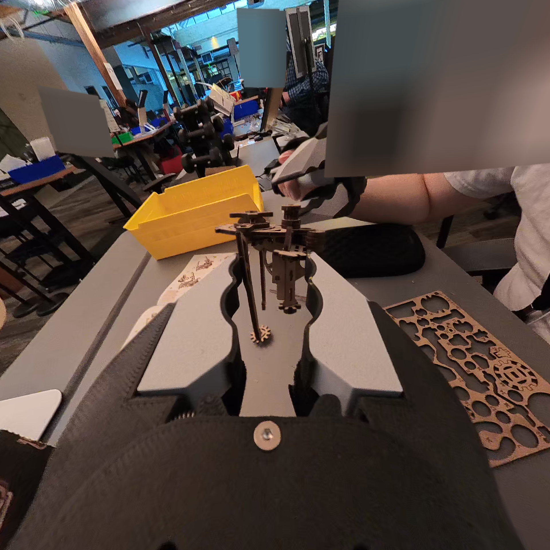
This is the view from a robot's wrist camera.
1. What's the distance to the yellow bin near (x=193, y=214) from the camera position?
48.6 cm
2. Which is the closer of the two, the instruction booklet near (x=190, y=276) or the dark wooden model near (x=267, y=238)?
the dark wooden model
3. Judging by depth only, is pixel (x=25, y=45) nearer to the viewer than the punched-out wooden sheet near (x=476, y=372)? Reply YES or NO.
NO
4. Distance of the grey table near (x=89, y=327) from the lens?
43.3 cm
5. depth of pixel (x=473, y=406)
21.1 cm
